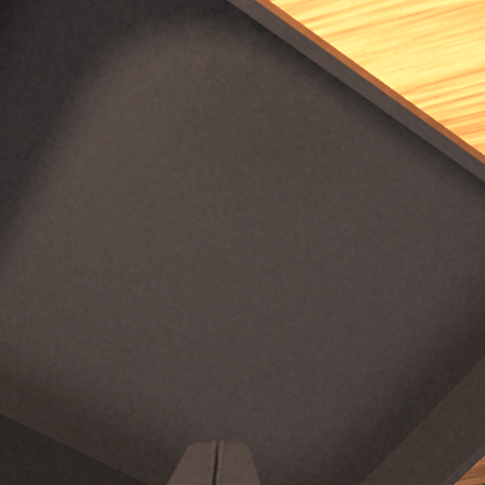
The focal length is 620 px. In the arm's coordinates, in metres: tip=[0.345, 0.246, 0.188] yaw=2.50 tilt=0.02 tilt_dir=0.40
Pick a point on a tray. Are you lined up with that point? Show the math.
Tray: at (197, 251)
Where the gripper would land: (246, 235)
Error right in the picture ≈ -0.018 m
Error up in the picture ≈ -0.007 m
Picture right, in the arm's axes = (cos(yaw), sin(yaw)) = (cos(2.50), sin(2.50)) = (-0.801, 0.598)
Picture up, in the arm's axes = (-sin(yaw), cos(yaw)) = (-0.598, -0.801)
Move = error right × picture right + error up × picture up = -0.018 × (-0.801, 0.598) + (-0.007) × (-0.598, -0.801) = (0.019, -0.005) m
New position = tip + move = (0.345, 0.246) + (0.019, -0.005) = (0.364, 0.241) m
Distance to move = √(0.019² + (-0.005)²) = 0.01965 m
Lined up (within 0.02 m)? 0.01965 < 0.02, so yes
